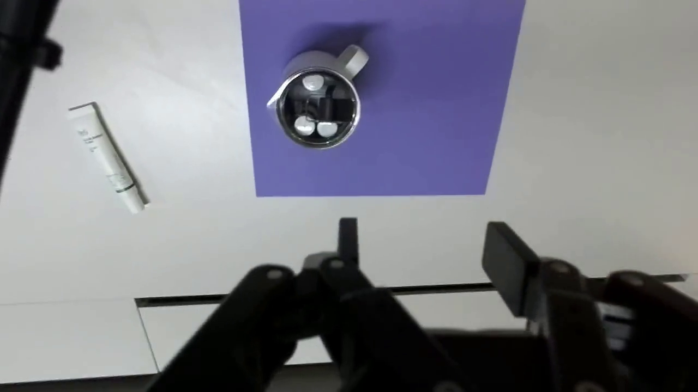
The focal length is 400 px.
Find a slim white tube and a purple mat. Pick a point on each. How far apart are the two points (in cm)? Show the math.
Slim white tube: pixel (101, 150), depth ≈ 48.2 cm
Purple mat: pixel (436, 125), depth ≈ 52.5 cm
Difference in the image plane ≈ 41.4 cm
Depth difference = 52.5 - 48.2 = 4.3 cm
Distance = sqrt(difference in the image plane^2 + depth difference^2) = sqrt(41.4^2 + 4.3^2) = 41.6 cm
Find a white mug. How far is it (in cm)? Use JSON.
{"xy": [298, 62], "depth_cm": 42.3}
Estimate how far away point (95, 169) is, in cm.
51.0
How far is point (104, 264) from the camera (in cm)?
58.1
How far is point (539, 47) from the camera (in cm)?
48.9
